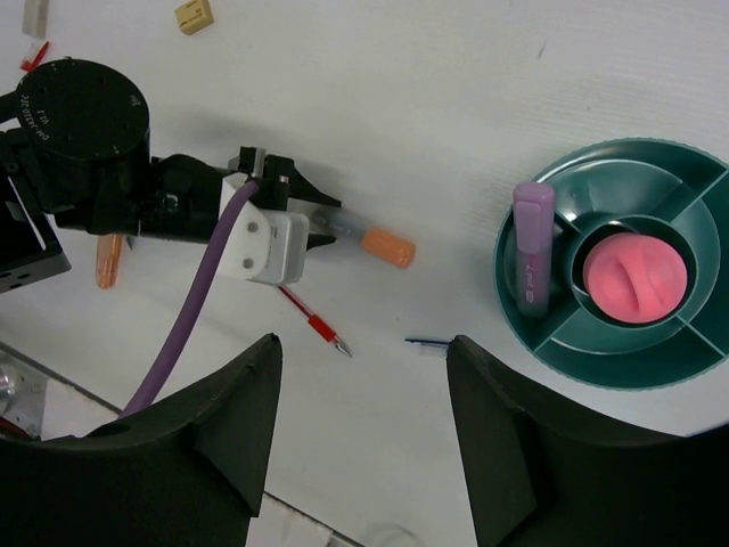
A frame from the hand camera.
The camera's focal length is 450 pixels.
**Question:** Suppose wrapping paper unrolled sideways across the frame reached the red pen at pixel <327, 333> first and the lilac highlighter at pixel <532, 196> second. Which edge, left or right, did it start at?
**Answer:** left

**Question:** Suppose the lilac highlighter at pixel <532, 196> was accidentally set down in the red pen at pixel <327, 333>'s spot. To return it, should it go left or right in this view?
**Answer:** right

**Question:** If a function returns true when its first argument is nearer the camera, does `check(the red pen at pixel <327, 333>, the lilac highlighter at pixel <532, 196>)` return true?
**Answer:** no

